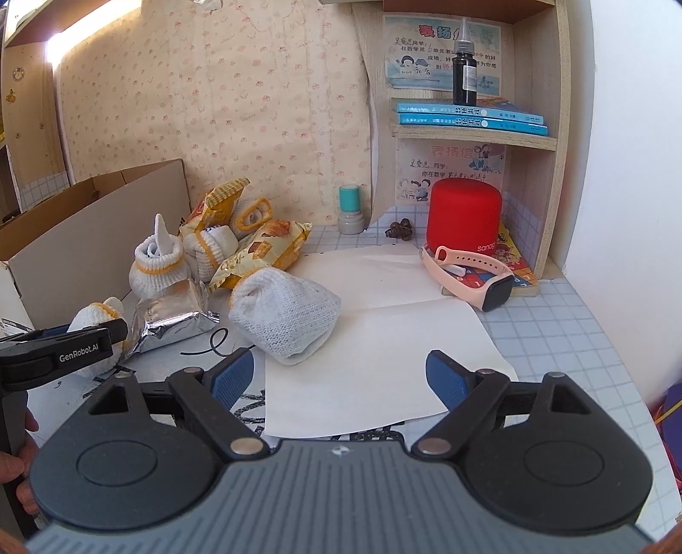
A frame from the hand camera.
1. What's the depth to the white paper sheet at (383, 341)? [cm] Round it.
approximately 24 centimetres
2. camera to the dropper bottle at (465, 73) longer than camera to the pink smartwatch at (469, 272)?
no
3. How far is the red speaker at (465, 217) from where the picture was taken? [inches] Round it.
approximately 11 inches
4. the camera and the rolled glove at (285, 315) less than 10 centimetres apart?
no
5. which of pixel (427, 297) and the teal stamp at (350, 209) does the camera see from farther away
the teal stamp at (350, 209)
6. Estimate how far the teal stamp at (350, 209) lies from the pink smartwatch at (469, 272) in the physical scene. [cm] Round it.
approximately 18 centimetres
